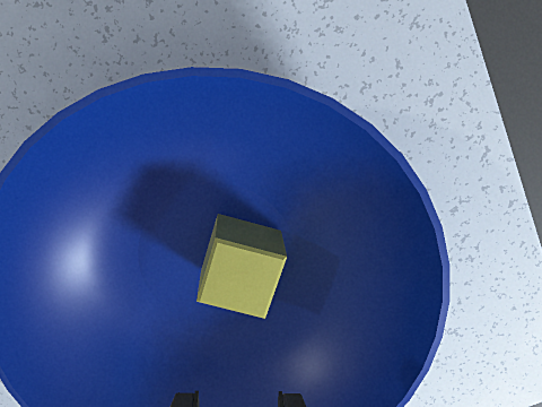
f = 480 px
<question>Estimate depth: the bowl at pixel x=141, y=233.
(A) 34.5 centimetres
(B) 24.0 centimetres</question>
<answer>B</answer>
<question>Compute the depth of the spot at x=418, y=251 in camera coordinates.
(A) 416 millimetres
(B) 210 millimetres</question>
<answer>B</answer>
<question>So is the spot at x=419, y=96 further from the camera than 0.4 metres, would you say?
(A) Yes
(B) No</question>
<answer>B</answer>
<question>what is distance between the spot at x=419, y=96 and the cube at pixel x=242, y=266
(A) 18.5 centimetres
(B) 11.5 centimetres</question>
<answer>B</answer>
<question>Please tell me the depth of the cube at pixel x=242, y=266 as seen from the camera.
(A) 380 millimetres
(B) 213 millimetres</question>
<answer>B</answer>
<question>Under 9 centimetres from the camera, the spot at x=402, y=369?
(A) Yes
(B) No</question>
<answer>B</answer>
